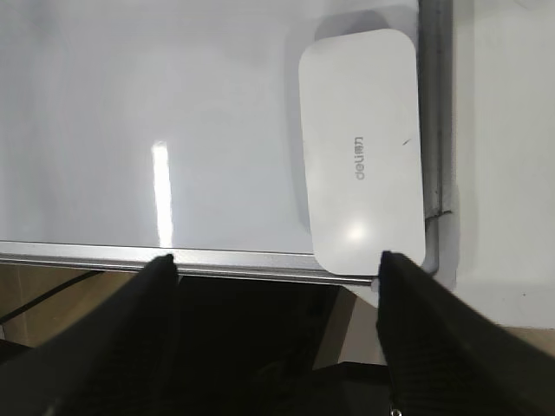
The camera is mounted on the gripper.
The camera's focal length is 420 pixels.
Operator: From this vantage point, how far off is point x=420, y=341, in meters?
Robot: 0.090m.
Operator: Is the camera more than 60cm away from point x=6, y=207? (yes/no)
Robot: No.
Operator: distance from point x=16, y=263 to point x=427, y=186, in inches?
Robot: 12.9in.
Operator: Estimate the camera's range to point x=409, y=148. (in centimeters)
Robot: 22.5cm.
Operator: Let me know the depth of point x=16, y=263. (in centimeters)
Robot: 35.5cm.
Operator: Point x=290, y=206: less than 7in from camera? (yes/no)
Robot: No.
